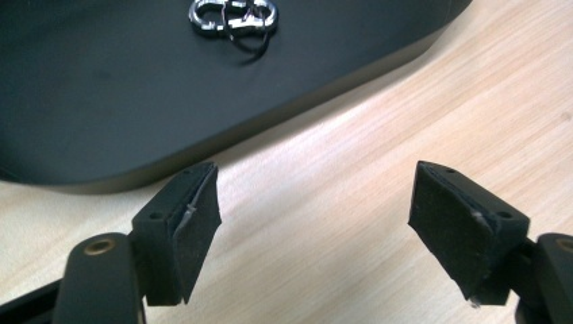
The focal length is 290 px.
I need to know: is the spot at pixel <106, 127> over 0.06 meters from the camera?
yes

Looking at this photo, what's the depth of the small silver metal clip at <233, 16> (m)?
0.165 meters

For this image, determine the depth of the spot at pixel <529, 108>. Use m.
0.173 meters

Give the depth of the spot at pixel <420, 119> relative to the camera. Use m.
0.164 meters

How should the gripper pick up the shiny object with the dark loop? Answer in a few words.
Grip its sides gently, avoiding the loop.

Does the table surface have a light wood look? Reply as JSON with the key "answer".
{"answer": "yes"}

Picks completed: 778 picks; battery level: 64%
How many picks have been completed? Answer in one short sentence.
778 picks have been completed.

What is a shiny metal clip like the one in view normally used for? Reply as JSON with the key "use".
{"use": "fastening or linking things together"}

